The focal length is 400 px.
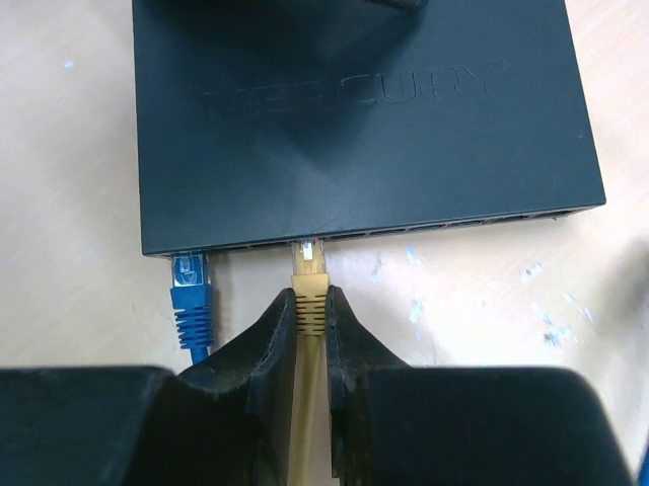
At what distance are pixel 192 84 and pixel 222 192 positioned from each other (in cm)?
3.9

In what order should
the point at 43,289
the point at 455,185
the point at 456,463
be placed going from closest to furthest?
1. the point at 456,463
2. the point at 455,185
3. the point at 43,289

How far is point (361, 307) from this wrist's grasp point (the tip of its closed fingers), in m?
0.02

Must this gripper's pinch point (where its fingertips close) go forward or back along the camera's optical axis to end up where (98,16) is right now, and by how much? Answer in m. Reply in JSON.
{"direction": "forward", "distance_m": 0.021}

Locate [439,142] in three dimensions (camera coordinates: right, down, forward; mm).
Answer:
(37, -34, 132)

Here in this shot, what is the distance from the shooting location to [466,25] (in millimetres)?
135

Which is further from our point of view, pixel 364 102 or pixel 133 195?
pixel 133 195

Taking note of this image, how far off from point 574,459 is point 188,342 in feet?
0.42

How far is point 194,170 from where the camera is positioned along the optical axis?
133 millimetres

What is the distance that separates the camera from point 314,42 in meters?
0.14

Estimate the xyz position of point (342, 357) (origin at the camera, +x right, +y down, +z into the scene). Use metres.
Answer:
(0.003, 0.023, 0.083)

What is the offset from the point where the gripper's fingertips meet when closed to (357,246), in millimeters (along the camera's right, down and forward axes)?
(17, -19, 6)

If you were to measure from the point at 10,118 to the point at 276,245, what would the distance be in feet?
0.41

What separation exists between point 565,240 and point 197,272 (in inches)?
5.48

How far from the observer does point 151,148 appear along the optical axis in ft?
0.44

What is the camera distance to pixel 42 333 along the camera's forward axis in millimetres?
151

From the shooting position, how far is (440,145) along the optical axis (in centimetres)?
13.2

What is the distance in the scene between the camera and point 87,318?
15.2 centimetres

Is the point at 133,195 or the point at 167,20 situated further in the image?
the point at 133,195

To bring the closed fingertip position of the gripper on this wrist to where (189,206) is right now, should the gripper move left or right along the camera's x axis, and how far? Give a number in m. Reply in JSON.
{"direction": "left", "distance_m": 0.040}

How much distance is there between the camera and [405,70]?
0.13 meters

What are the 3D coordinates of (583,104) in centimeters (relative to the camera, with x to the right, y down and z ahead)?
(8.6, -4.7, 13.2)

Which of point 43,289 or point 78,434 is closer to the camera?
point 78,434

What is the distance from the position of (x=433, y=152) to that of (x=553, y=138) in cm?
4.0

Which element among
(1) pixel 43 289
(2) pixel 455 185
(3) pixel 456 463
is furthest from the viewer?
(1) pixel 43 289

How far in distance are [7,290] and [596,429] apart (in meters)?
0.19

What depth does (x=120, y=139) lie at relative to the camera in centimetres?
16.2
